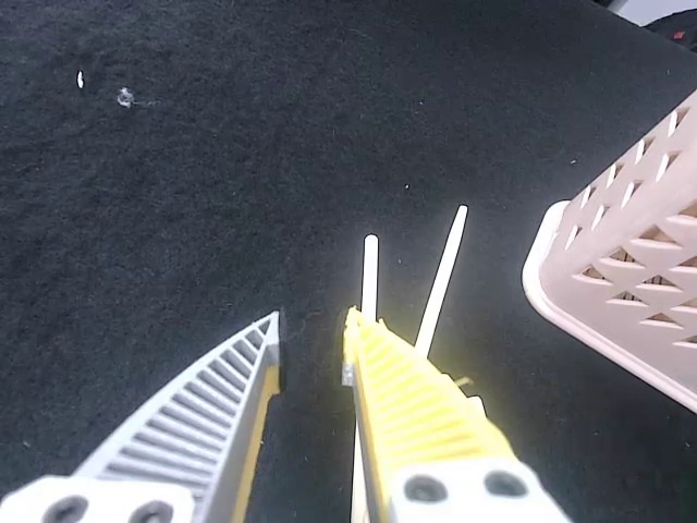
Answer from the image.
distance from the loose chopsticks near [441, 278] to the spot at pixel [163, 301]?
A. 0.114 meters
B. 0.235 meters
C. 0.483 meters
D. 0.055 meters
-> A.
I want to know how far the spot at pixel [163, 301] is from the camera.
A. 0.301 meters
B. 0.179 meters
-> B.
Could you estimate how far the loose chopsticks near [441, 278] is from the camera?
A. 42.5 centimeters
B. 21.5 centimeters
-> B.
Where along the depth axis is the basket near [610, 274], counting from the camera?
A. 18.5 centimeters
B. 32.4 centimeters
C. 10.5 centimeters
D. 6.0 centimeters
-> A.
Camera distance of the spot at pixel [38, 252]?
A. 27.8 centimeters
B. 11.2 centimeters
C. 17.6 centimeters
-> C.
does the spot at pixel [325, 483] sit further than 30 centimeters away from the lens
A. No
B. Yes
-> A.
